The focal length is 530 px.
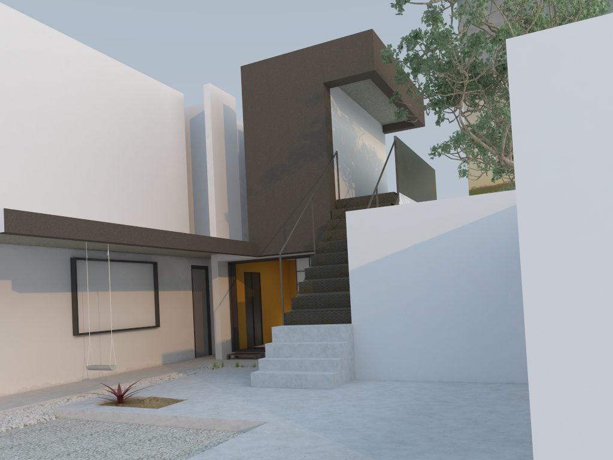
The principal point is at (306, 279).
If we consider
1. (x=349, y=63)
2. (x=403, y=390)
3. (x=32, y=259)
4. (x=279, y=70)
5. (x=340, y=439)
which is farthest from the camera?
(x=279, y=70)

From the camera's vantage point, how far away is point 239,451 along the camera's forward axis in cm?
390

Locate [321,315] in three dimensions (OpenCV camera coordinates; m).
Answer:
(0.21, 0.51, 7.45)

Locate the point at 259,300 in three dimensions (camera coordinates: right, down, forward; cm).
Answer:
(-111, 49, 1243)

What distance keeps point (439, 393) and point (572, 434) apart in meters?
3.49

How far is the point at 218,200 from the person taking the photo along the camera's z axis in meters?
11.2

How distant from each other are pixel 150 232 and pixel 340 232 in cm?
311

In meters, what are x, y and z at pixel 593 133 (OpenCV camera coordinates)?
(1.23, -0.63, 2.27)

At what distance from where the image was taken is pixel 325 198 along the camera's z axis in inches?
377

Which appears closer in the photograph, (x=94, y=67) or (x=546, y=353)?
(x=546, y=353)

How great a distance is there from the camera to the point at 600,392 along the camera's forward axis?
2247 mm

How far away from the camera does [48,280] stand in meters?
8.31

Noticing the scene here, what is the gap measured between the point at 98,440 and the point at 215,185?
23.3 ft

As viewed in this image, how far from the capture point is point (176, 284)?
435 inches

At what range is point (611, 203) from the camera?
2236 millimetres

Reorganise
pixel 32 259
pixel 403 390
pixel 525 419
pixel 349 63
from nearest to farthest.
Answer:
pixel 525 419
pixel 403 390
pixel 32 259
pixel 349 63

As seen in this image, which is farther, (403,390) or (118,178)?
(118,178)

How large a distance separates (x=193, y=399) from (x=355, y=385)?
1974 mm

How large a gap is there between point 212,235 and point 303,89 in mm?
3460

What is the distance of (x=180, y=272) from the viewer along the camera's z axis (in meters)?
11.2

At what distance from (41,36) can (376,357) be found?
24.0 feet

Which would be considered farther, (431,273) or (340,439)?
(431,273)

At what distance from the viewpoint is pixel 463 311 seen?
6.41 m
